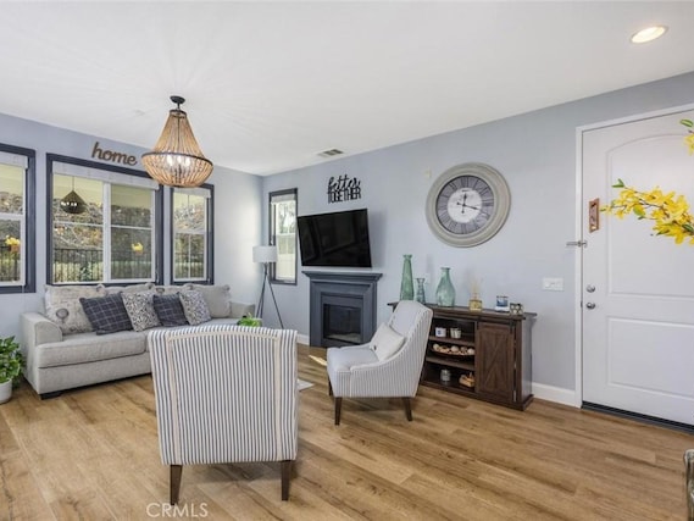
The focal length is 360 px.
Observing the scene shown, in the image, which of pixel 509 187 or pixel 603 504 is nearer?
pixel 603 504

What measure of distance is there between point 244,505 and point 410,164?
12.0ft

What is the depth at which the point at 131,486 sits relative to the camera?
193 cm

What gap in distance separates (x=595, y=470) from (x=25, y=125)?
224 inches

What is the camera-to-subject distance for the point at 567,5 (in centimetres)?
207

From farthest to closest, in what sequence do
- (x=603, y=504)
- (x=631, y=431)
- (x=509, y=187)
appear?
(x=509, y=187), (x=631, y=431), (x=603, y=504)

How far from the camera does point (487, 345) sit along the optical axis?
3263mm

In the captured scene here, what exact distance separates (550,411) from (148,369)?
390 cm

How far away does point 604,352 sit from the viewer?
10.3 feet

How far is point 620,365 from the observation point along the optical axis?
3.06m

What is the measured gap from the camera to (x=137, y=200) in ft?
14.7

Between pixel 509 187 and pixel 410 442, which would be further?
pixel 509 187

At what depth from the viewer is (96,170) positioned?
4044 millimetres

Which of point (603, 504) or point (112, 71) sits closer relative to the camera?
point (603, 504)

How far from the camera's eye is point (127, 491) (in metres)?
1.89

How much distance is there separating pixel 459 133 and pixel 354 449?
323 centimetres

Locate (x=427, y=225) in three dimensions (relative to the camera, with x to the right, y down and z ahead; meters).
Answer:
(0.91, -0.40, 4.10)

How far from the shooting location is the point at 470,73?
2764 millimetres

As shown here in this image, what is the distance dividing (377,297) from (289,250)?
1.80 meters

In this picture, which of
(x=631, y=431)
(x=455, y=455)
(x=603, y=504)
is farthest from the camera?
(x=631, y=431)

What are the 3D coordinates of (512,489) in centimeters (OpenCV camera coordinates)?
(92, 128, 203)

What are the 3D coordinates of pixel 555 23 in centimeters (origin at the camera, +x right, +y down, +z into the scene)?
(125, -143, 221)

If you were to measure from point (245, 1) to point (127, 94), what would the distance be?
1660 millimetres
